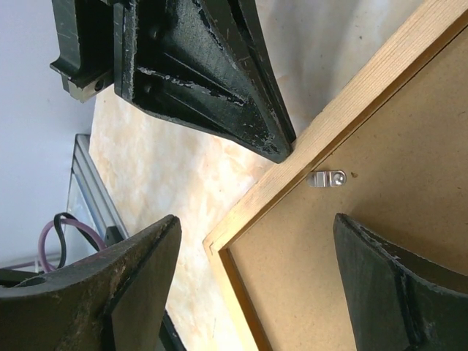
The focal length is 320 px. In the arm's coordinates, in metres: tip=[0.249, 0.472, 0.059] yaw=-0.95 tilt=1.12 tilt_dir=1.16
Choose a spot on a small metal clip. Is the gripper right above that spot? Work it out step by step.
Small metal clip: pixel (322, 178)
Where the gripper would land: (299, 216)
Offset right in the picture ≈ 0.017 m
Offset up in the picture ≈ 0.020 m
Picture right, in the arm's axes = (cos(yaw), sin(yaw)) = (cos(-0.95), sin(-0.95)) = (0.582, -0.813)
Picture up, in the arm's axes = (-sin(yaw), cos(yaw)) = (0.813, 0.582)
Move = offset right * picture right + offset up * picture up = 0.017 * (0.582, -0.813) + 0.020 * (0.813, 0.582) = (0.026, -0.002) m
Target = tip + move = (0.249, 0.472) + (0.026, -0.002) = (0.275, 0.470) m
Distance to move = sqrt(0.026^2 + (-0.002)^2) = 0.026 m
Lined up (within 0.02 m)? 0.026 >= 0.02, so no
